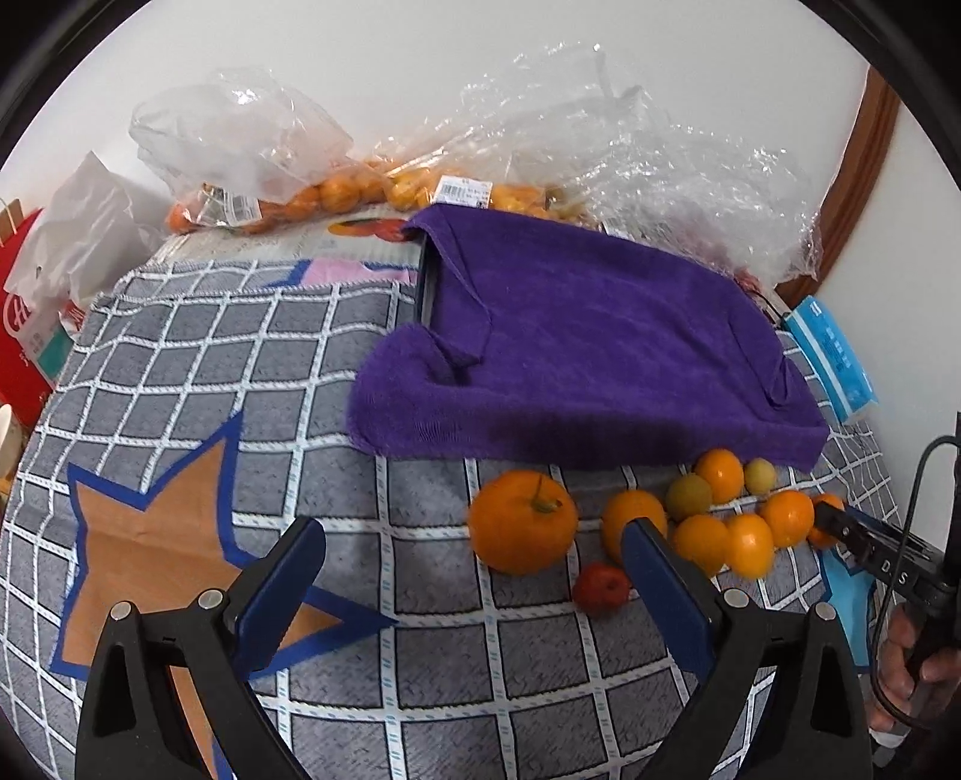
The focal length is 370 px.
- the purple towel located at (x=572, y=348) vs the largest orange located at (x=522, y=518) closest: largest orange
